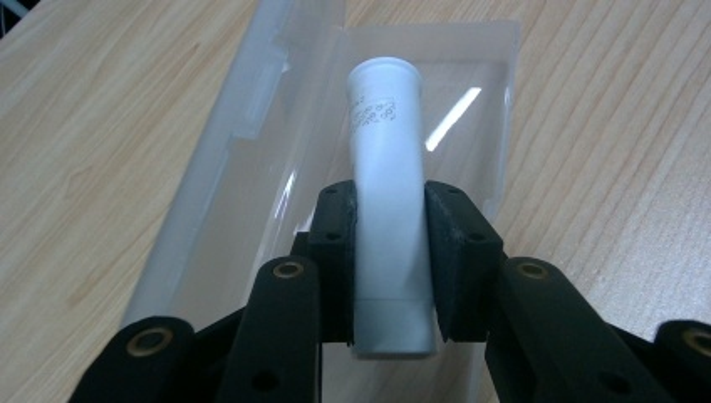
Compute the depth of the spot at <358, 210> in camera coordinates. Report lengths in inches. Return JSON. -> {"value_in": 3.9}
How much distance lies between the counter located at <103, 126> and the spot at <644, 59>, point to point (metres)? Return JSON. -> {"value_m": 0.266}
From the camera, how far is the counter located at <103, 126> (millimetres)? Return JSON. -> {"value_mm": 209}
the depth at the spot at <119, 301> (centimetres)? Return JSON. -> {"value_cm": 16.0}
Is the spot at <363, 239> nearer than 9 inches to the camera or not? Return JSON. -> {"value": true}
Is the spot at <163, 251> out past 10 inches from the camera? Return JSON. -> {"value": false}
